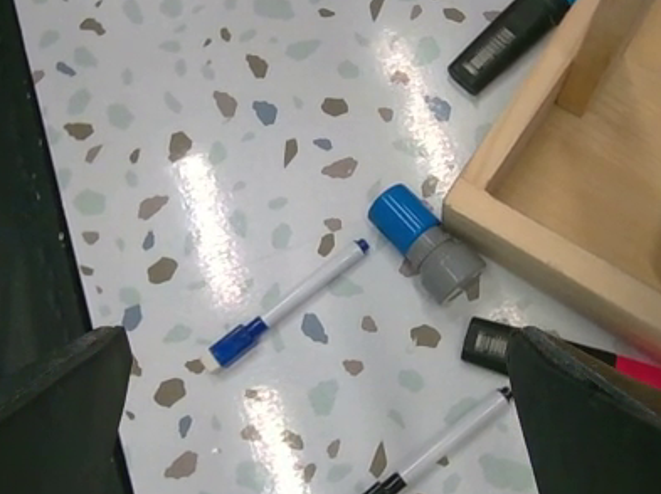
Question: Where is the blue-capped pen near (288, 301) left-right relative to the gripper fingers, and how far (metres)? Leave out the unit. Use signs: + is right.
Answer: -0.017

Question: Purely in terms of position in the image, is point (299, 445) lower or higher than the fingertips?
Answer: lower

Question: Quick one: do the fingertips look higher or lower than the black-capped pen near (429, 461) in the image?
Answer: higher

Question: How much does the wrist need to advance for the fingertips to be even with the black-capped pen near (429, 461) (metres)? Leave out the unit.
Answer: 0.056

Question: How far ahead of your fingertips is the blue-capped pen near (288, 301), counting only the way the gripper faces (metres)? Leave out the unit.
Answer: 0.137

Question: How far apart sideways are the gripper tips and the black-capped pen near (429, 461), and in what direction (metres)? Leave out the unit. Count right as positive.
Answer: 0.057

